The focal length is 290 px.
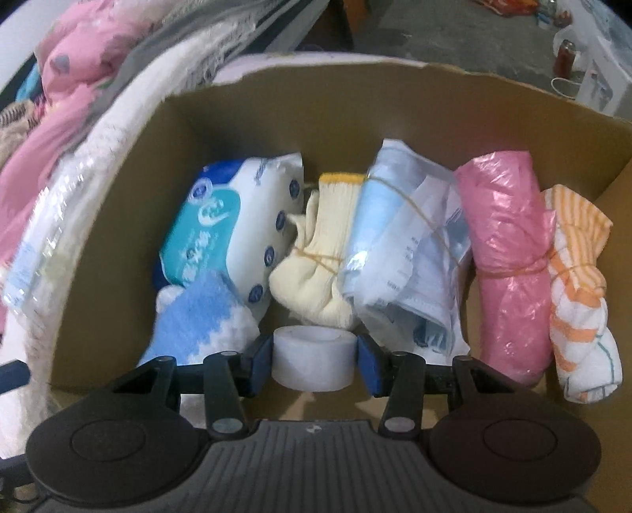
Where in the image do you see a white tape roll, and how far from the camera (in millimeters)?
(312, 363), 114 millimeters

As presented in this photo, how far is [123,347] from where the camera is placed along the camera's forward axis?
168 mm

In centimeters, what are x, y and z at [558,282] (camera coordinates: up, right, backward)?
(-0.6, 12.1, -11.0)

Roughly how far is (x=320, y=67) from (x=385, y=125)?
1.94 inches

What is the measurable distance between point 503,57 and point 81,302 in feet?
4.71

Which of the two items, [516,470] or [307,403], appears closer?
[516,470]

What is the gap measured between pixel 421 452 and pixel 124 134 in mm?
409

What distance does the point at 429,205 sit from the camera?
0.14 m

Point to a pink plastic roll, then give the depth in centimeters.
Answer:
(510, 253), 11.6 centimeters

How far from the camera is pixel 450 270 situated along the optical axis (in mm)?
145

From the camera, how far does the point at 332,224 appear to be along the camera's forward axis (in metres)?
0.17

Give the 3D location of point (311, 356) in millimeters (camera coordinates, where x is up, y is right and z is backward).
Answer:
(-34, -2, -114)

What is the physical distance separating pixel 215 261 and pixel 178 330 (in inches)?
1.85

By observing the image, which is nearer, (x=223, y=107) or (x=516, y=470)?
(x=516, y=470)

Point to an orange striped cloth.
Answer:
(577,292)

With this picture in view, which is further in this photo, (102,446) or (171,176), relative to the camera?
(171,176)

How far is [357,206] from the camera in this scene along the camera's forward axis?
14.0 cm

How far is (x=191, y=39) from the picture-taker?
1.063 feet

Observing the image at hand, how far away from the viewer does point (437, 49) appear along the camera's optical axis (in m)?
0.87

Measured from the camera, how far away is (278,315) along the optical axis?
0.20 metres
